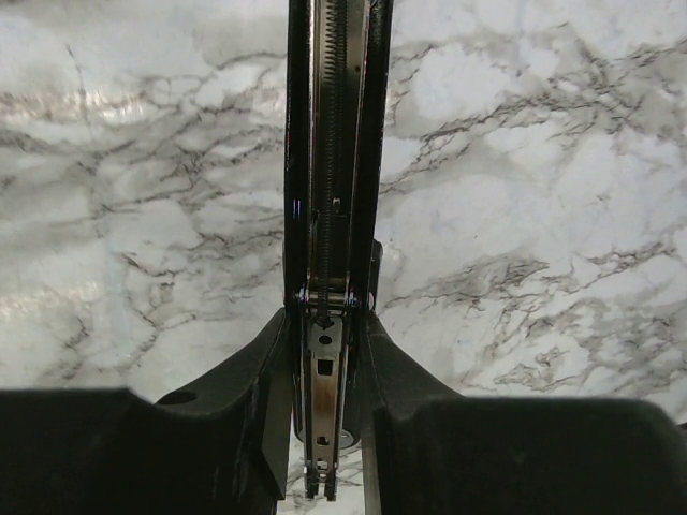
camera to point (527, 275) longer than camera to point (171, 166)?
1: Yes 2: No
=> 1
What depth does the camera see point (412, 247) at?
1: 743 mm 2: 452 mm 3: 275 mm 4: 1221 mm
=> 3
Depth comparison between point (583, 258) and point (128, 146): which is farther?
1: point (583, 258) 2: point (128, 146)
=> 1
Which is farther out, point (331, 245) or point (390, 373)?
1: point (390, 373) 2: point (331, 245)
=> 2
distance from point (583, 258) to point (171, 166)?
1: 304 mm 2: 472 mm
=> 1
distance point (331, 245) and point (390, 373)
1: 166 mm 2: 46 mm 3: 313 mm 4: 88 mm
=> 2
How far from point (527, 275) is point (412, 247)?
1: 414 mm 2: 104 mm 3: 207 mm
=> 2
